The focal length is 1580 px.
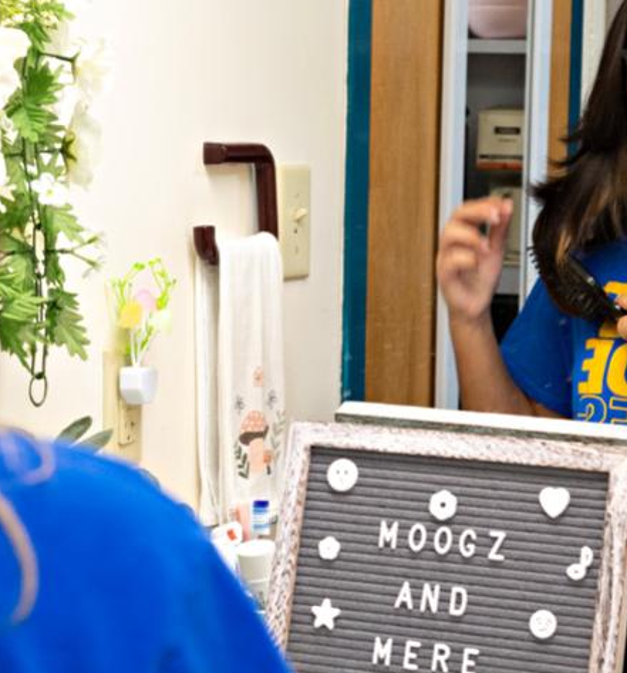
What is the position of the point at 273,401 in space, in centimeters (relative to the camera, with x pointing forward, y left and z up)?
(143, 4, -6)

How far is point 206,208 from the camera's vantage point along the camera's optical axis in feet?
4.62

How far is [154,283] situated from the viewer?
1.36m

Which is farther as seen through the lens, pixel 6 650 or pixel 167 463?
pixel 167 463

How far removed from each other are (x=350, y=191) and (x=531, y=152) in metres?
0.22

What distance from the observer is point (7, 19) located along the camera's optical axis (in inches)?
43.7

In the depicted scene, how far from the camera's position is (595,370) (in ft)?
4.07

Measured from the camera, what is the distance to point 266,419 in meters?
1.42

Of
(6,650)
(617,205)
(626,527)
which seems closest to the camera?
(6,650)

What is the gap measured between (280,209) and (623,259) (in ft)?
1.12

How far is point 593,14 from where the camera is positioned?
1276 millimetres

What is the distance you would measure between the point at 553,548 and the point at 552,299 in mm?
375

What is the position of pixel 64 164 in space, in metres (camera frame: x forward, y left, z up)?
(1.18, 0.19, 0.13)

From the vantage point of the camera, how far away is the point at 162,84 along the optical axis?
1.37 m

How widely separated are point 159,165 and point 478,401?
0.34m

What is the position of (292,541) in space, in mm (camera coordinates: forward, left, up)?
(1042, 14, -135)

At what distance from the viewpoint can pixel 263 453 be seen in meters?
1.38

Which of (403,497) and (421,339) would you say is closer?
(403,497)

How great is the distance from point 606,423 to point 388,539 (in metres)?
0.24

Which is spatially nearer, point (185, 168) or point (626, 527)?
point (626, 527)

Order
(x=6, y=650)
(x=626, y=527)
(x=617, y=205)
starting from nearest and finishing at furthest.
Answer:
(x=6, y=650)
(x=626, y=527)
(x=617, y=205)

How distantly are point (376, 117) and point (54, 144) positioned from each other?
15.1 inches

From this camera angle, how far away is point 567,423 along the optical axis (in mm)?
1006
